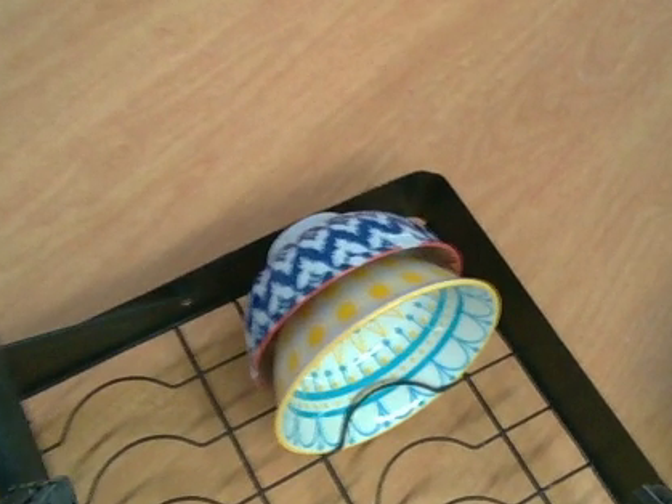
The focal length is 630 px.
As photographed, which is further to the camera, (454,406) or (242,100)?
(242,100)

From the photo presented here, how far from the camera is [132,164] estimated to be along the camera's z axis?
1.376 feet

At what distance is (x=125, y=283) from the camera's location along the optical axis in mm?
382

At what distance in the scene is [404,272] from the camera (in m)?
0.27

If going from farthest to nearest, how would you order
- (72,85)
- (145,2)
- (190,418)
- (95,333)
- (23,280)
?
(145,2) → (72,85) → (23,280) → (190,418) → (95,333)

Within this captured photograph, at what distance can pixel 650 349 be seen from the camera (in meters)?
0.38

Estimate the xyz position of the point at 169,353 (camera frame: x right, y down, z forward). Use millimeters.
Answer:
(-93, 57, 349)

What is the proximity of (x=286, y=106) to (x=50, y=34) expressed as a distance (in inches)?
7.10

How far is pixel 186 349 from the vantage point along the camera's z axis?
34.6 centimetres

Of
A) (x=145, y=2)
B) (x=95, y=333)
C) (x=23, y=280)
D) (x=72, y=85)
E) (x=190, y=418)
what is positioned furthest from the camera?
(x=145, y=2)

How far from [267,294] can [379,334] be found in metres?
0.09

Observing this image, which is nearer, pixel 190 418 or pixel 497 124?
pixel 190 418

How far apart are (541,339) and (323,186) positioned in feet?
0.57

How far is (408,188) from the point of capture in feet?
1.15

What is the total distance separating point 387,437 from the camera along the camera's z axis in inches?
13.72

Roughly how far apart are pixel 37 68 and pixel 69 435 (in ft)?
0.87

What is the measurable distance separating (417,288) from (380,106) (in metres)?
0.23

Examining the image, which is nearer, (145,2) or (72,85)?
(72,85)

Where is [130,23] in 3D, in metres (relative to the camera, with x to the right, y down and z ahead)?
(-0.150, -0.167, 0.472)

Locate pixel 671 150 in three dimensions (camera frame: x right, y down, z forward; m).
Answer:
(0.241, -0.073, 0.452)

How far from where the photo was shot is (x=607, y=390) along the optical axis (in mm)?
369

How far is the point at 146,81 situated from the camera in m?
0.45

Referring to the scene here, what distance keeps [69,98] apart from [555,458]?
391 mm
